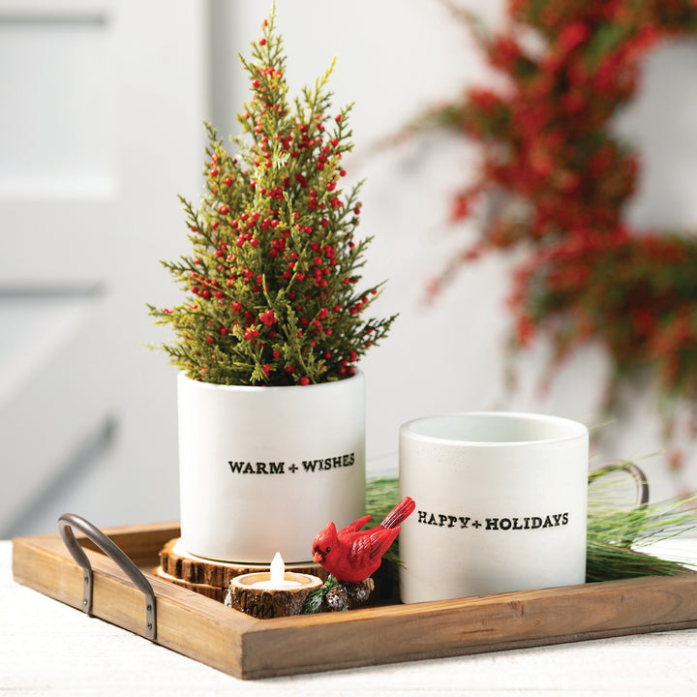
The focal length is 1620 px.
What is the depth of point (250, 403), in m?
0.98
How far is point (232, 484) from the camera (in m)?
0.99
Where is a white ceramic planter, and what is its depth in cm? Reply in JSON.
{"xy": [268, 466], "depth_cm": 98.3}
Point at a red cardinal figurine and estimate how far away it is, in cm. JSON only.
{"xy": [358, 545], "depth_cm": 94.4}
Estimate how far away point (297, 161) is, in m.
1.01
